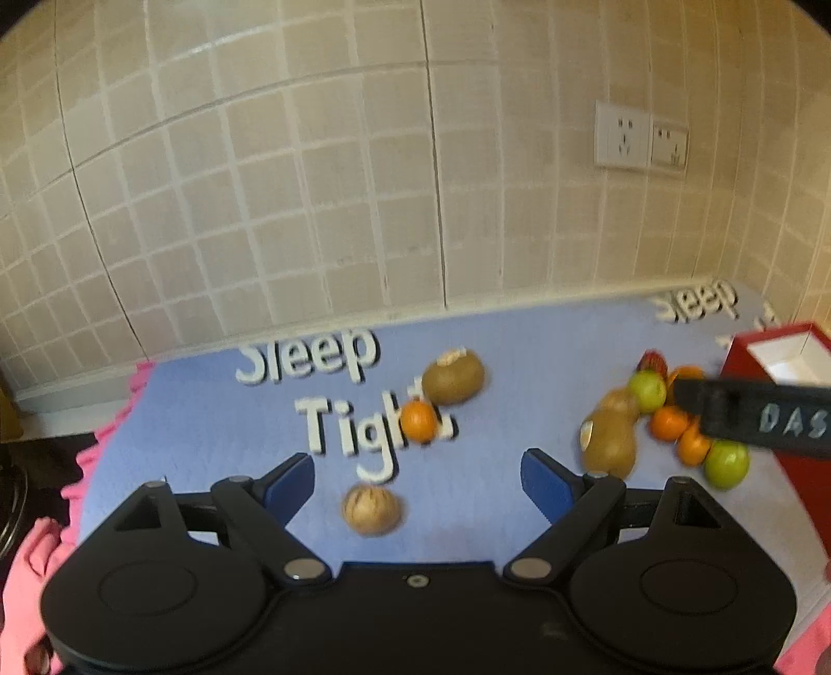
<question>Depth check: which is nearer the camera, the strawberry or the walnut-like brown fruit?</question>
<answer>The walnut-like brown fruit is in front.</answer>
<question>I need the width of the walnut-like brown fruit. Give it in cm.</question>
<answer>About 4.8 centimeters, judging by the image.</answer>
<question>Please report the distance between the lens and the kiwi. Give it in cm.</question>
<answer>38.2 centimeters from the camera.</answer>
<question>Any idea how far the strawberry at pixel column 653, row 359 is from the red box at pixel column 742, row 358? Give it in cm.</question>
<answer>Around 12.2 centimeters.</answer>
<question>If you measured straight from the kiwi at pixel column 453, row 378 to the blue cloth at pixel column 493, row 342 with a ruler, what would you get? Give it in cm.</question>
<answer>Looks like 11.0 centimeters.</answer>
